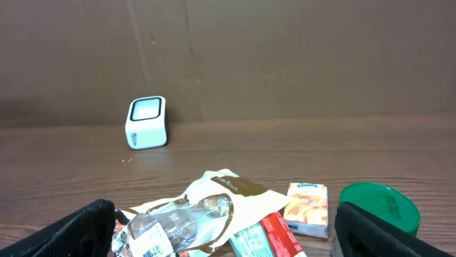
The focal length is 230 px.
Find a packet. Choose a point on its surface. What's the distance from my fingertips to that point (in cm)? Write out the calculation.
Where the fingertips would meet: pixel (225, 212), depth ≈ 9.5 cm
Packet: pixel (306, 209), depth ≈ 29.3 cm
Forward = object depth - fingertip depth = 29.3 - 9.5 = 19.8 cm
Right of the fingertips ≈ 10.3 cm
Down from the fingertips ≈ 6.9 cm
Distance = sqrt(forward^2 + right^2 + down^2) = sqrt(19.8^2 + 10.3^2 + 6.9^2) = 23.4 cm
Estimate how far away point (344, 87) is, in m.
0.56
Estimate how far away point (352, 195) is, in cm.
23.1
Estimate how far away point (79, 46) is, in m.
0.62
